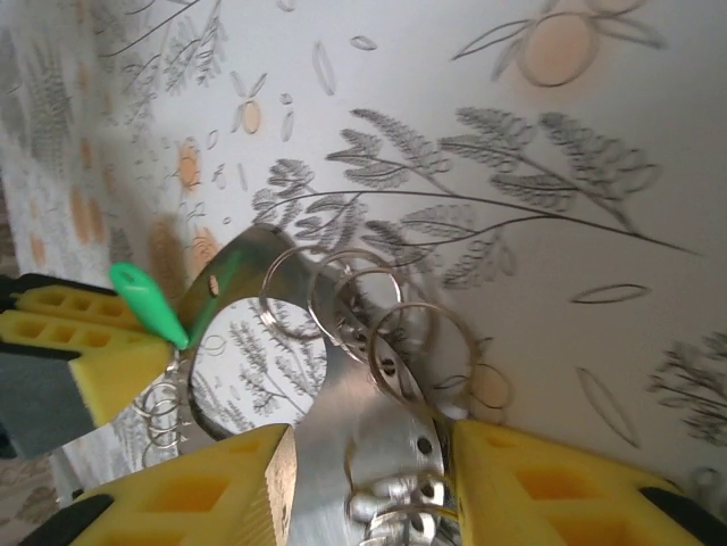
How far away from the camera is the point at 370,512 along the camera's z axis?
0.119m

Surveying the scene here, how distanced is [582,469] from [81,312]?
0.197 meters

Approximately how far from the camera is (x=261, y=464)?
2.82 inches

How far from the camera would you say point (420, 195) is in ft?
0.300

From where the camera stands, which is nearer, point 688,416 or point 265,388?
point 688,416

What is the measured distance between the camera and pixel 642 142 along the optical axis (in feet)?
0.203

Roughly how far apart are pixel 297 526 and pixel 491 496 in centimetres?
11.1

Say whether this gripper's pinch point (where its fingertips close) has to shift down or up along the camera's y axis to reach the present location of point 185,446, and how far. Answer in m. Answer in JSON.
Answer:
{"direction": "down", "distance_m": 0.052}

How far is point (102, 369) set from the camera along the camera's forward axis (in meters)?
0.171

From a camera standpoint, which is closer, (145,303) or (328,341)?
(328,341)

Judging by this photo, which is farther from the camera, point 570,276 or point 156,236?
point 156,236

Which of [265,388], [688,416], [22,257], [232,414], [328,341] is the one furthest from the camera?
[22,257]

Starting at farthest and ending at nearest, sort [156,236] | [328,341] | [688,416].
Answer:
[156,236]
[328,341]
[688,416]

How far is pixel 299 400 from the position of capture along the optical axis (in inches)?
5.45

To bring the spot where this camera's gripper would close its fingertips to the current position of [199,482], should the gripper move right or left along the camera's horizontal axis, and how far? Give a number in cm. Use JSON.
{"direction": "left", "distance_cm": 2.8}

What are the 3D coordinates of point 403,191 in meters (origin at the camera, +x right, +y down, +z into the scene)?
(0.008, -0.017, 0.094)

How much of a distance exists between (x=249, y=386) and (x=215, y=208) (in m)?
0.065

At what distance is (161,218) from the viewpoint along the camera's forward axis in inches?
7.61

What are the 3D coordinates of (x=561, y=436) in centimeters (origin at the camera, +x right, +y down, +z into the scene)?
(3.5, 2.9, 7.8)

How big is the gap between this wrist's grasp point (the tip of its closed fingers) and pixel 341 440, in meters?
0.035

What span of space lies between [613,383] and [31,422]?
0.662 ft

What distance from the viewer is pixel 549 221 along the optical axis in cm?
7.3

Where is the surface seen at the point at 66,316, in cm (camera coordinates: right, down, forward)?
(-12.6, 1.8, 18.4)

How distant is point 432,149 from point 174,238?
0.451ft

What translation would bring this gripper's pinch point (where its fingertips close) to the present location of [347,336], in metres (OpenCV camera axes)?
(-0.006, -0.019, 0.022)

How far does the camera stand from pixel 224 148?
0.144 metres
